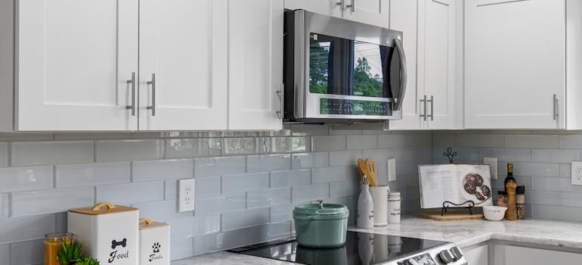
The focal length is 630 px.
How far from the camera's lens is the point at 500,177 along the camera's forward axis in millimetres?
3658

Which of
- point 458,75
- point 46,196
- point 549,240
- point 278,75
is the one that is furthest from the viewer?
point 458,75

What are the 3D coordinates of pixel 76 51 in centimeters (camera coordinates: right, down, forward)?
(-57, -21, 168)

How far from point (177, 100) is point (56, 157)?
1.39ft

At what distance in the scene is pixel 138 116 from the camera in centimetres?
183

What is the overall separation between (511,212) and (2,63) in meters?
2.70

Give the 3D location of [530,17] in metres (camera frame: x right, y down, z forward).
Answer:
(1.21, -0.58, 3.20)

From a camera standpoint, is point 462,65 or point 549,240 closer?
point 549,240

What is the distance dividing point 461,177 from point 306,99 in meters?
1.52

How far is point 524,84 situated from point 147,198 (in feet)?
6.58

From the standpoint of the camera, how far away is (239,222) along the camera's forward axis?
2.62 m

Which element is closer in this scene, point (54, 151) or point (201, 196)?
point (54, 151)

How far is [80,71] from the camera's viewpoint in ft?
5.54

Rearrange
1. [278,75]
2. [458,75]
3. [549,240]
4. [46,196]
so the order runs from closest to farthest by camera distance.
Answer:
[46,196] < [278,75] < [549,240] < [458,75]

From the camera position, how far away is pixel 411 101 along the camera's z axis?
119 inches

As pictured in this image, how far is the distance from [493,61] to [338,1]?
1132mm

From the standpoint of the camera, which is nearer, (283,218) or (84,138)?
(84,138)

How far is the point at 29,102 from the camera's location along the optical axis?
5.19 ft

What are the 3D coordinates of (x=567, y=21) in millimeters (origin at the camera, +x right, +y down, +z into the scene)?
(1359, -545, 3117)

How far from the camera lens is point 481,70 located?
3348 mm

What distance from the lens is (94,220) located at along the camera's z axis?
72.2 inches

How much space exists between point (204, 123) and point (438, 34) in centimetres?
165

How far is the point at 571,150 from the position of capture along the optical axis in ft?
11.1
